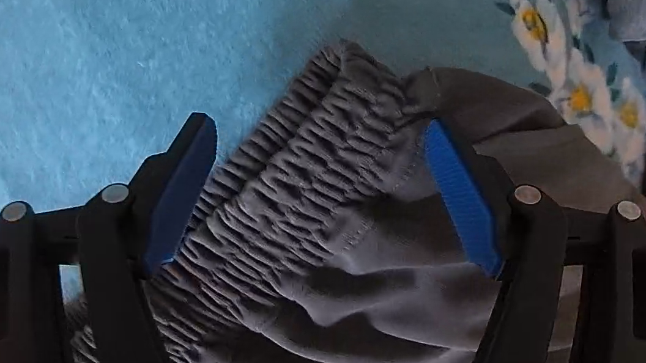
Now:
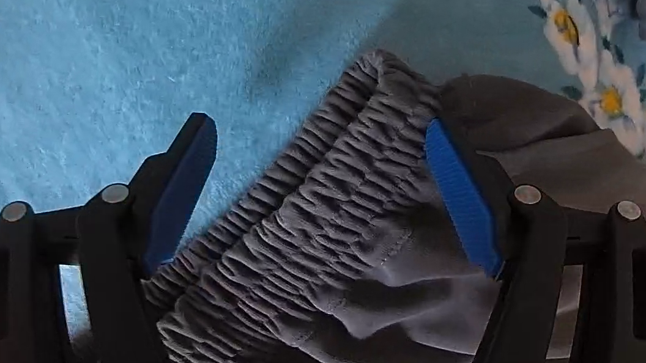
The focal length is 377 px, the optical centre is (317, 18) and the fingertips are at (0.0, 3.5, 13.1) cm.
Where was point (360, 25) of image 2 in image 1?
[325, 17]
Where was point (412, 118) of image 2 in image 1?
[375, 107]
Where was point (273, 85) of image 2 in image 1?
[238, 72]
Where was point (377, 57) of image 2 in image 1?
[340, 46]
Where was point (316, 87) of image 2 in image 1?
[280, 74]
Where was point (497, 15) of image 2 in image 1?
[464, 11]
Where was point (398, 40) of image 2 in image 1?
[363, 32]
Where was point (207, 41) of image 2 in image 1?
[175, 28]
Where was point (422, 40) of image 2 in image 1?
[387, 33]
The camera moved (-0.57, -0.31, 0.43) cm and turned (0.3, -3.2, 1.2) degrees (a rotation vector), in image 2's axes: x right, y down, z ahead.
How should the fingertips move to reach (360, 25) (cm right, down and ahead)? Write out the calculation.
Same point in image 1: (325, 17)
Lens distortion: small
With the camera's turn undone = (325, 17) rotated by (-0.3, 3.2, -1.2) degrees = (346, 19)
Disparity in x = 346 - 360 = -14 px
Pixels from centre = 346 - 317 = 29 px
Depth = (focal length × move right - pixels from centre × move ahead) / disparity = (377 × (-0.57) - 29 × 0.43) / (-14) = (-214.89 - 12.47) / (-14) = -227.36 / (-14) = 16.2 cm
Right of the camera = (x - centre x) × depth / focal length = (360 - 317) × 16.2 / 377 = 1.8 cm
Down from the camera = (y - centre y) × depth / focal length = (25 - 18) × 16.2 / 377 = 0.3 cm
Offset = (right, down, depth) - fingertips = (1.8, 0.3, 16.2) - (0.0, 3.5, 13.1) = (1.8, -3.2, 3.1) cm
If I closed now, would that point be between the fingertips? no
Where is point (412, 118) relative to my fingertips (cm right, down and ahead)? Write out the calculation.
Same point in image 1: (375, 107)
Lens distortion: too large to triangulate
Depth by eye ≈ 12.4 cm
Right of the camera ≈ 3.3 cm
Down from the camera ≈ 3.5 cm
Offset = (right, down, depth) - fingertips = (3.3, 3.5, 12.4) - (0.0, 3.5, 13.1) = (3.3, 0.0, -0.7) cm
If I closed now, would that point be between the fingertips? maybe
